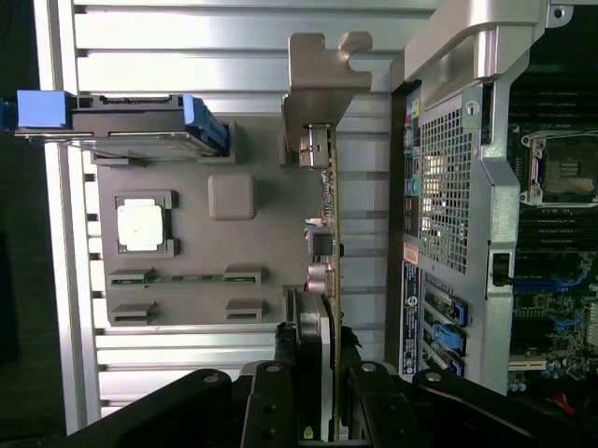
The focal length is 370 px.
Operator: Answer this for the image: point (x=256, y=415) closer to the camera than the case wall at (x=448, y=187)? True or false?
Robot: true
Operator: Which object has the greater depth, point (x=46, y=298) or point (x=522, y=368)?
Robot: point (x=46, y=298)
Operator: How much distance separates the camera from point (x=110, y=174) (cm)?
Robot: 35.6 cm
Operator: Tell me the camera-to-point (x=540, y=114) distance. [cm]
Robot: 35.2 cm
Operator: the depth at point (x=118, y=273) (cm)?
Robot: 34.8 cm
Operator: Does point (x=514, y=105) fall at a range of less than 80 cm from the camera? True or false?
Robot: true
